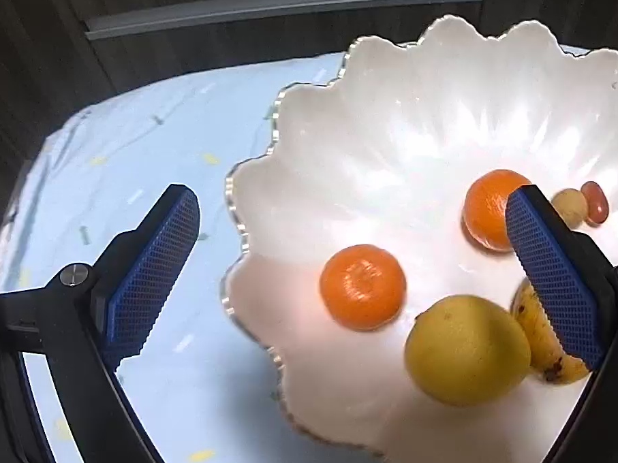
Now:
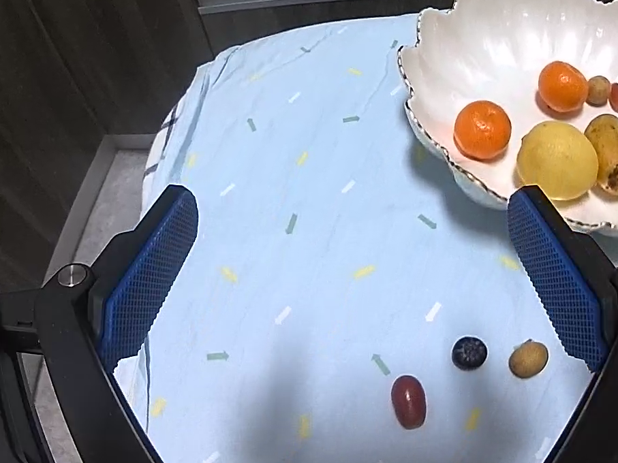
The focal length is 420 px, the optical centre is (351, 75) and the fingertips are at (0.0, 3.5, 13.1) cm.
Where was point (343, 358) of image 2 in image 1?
out of view
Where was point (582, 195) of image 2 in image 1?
[507, 388]
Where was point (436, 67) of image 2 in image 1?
[305, 171]
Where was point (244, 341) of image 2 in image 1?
out of view
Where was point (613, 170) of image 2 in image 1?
[552, 365]
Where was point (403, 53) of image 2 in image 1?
[237, 176]
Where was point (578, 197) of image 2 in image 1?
[501, 392]
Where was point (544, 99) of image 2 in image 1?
[470, 231]
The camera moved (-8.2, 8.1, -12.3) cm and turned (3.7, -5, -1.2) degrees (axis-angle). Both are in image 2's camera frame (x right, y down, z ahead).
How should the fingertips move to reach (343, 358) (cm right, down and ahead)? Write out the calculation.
In image 1: out of view, so can't triangulate
Depth ≈ 21.4 cm
Right of the camera ≈ -0.5 cm
Down from the camera ≈ 17.3 cm
From the fingertips = (right, down, depth) - fingertips = (-0.5, 17.3, 21.4) - (0.0, 3.5, 13.1) = (-0.5, 13.8, 8.3) cm
Between the fingers? no
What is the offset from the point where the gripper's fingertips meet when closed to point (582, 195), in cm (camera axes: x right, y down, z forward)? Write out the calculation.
In image 1: (507, 388)
Lens distortion: too large to triangulate
Depth ≈ 27.6 cm
Right of the camera ≈ 17.6 cm
Down from the camera ≈ 9.2 cm
From the fingertips = (right, down, depth) - fingertips = (17.6, 9.2, 27.6) - (0.0, 3.5, 13.1) = (17.6, 5.7, 14.5) cm
Between the fingers? no
